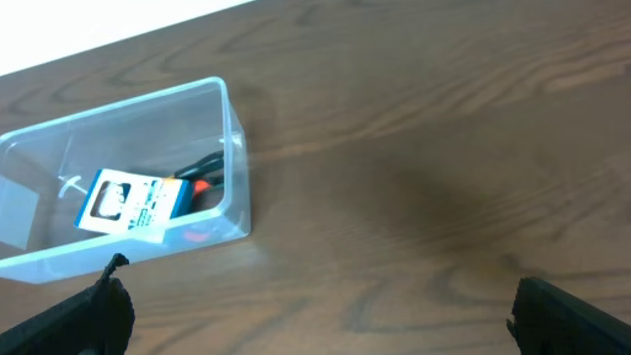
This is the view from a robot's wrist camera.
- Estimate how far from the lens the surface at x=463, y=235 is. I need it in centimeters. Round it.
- The depth is 42 centimeters.
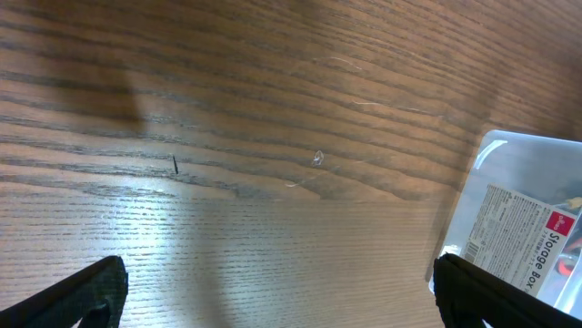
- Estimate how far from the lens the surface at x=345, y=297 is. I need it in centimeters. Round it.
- The depth is 25 centimeters.
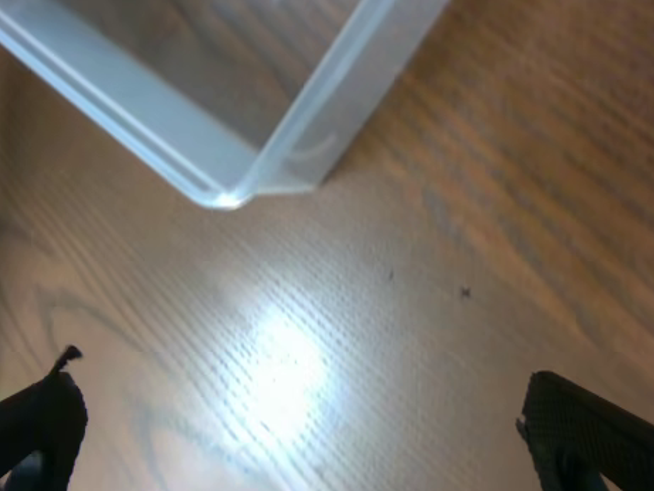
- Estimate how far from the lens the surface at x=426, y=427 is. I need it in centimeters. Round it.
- The depth is 25 centimeters.
